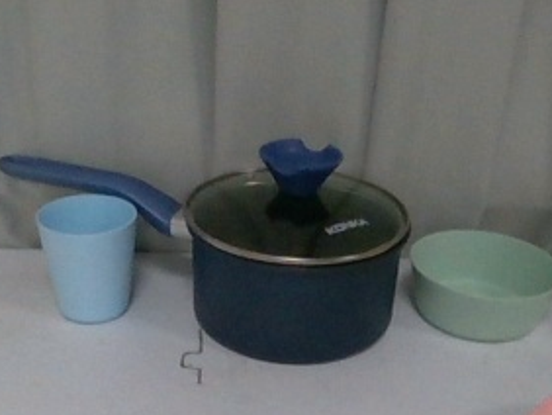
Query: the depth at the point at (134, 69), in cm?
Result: The point at (134, 69) sits about 62.6 cm away.
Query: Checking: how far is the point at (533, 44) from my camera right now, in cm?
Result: 63.2 cm from the camera.
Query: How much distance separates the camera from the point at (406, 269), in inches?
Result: Looks like 27.6 in.
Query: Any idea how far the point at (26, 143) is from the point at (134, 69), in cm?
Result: 11.3 cm
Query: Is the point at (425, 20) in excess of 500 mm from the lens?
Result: yes
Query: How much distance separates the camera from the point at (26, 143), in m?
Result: Somewhere near 0.650 m.
